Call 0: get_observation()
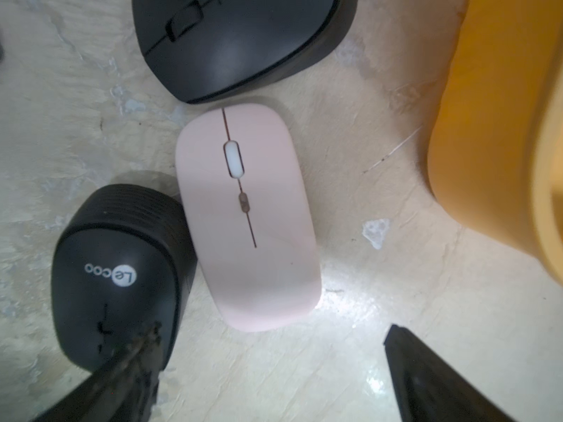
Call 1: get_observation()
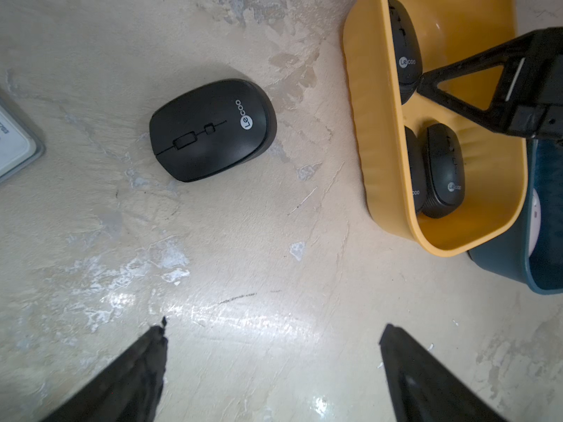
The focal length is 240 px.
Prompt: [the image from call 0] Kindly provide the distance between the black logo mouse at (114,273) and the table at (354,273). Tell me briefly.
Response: approx 0.119 m

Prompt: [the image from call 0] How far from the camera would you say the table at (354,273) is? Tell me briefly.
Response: Around 0.139 m.

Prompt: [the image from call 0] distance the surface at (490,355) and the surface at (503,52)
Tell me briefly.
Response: 0.172 m or so.

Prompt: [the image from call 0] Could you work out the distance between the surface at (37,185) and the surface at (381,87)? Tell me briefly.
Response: Estimated: 0.178 m.

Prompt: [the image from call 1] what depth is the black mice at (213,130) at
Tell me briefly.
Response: Around 0.166 m.

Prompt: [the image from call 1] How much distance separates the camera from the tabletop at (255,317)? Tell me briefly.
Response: 0.213 m from the camera.

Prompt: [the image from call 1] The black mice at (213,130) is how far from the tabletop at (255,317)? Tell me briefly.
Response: Just about 0.152 m.

